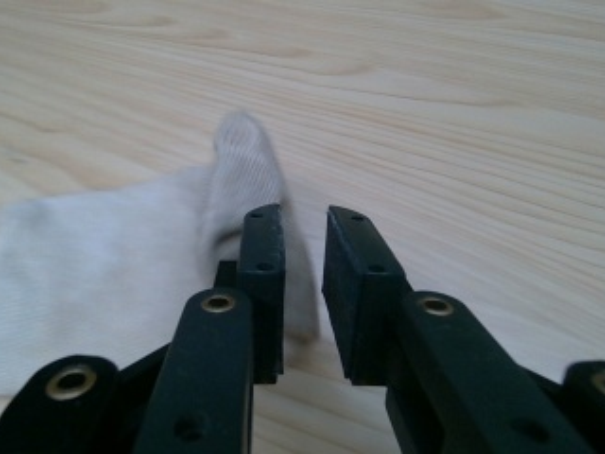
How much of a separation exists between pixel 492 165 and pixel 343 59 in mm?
87

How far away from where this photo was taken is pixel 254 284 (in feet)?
0.235

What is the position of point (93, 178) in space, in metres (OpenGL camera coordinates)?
(-0.090, 0.021, -0.169)

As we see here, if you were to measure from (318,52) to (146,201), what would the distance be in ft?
0.372

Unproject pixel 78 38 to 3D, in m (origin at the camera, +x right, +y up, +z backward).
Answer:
(-0.128, 0.108, -0.224)

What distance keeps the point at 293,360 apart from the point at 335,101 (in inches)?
4.56

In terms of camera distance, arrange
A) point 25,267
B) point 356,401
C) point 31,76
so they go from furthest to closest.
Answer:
point 31,76
point 25,267
point 356,401

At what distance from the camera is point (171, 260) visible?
0.483 feet

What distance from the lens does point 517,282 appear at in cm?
13.8

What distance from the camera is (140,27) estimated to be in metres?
0.226

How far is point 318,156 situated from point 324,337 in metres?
0.075

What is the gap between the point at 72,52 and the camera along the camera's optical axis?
21.8 cm

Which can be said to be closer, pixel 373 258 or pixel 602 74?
pixel 373 258

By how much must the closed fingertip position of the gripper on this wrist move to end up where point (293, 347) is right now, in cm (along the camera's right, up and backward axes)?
(-0.3, -3.1, -1.6)

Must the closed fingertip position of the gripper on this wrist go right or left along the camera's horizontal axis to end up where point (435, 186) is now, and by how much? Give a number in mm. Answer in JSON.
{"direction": "right", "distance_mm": 50}

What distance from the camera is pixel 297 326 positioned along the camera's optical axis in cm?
12.5

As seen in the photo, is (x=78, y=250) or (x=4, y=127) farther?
(x=4, y=127)

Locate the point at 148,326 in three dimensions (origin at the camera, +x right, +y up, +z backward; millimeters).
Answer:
(-52, -33, -134)

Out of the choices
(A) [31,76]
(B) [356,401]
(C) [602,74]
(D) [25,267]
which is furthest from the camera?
(A) [31,76]

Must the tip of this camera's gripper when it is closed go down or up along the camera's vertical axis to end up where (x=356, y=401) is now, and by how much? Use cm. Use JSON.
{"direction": "down", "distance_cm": 4.4}

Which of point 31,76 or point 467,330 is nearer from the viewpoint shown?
point 467,330

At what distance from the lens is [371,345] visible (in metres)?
0.075

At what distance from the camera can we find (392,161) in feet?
0.548

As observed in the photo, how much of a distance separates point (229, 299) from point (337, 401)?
0.070m

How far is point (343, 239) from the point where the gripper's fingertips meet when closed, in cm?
2.6

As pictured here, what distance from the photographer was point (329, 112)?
0.601ft

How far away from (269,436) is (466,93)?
0.158 meters
